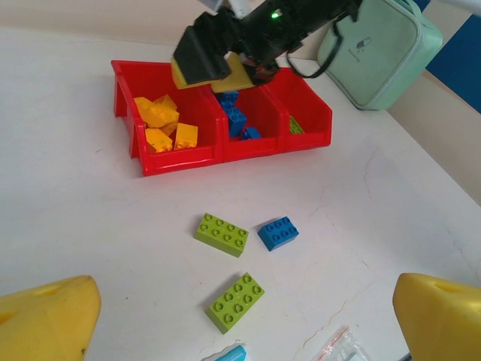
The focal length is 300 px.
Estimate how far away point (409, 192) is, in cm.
61.5
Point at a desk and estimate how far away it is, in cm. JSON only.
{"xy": [91, 204], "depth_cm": 36.2}
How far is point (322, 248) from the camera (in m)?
0.440
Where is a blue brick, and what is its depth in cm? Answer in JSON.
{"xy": [278, 232], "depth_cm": 40.6}
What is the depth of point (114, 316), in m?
0.295
